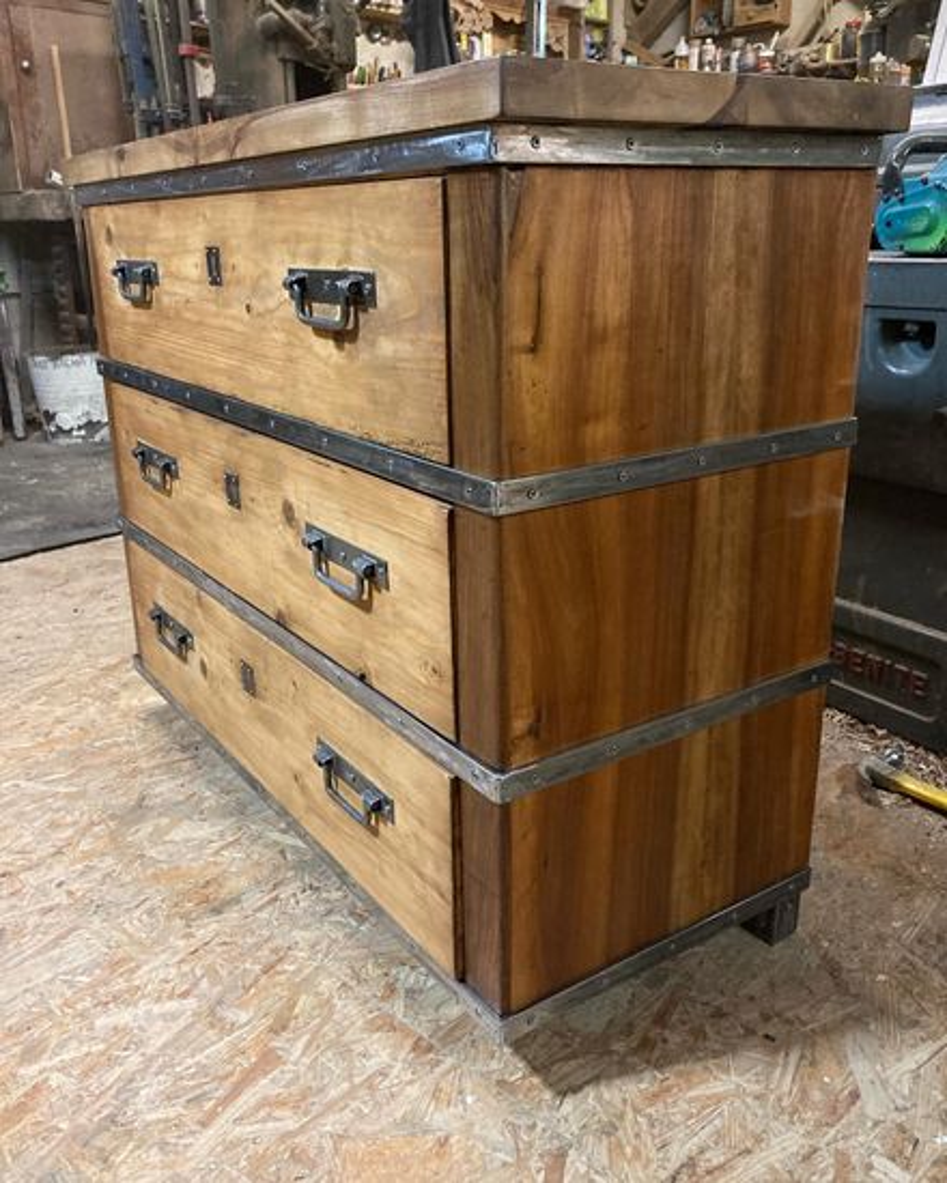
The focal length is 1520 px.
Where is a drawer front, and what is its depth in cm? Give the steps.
Location: (287, 749)
Edges: (128, 547), (450, 968)
Apparent size = √((450 − 128)² + (968 − 547)²) = 530 px
Physical size ≈ 60.0 cm
Depth = focal length × physical size ÷ apparent size = 1520 × 60.0 ÷ 530 = 172.1 cm
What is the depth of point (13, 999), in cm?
163.7
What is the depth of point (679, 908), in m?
1.566
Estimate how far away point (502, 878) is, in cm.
140.4
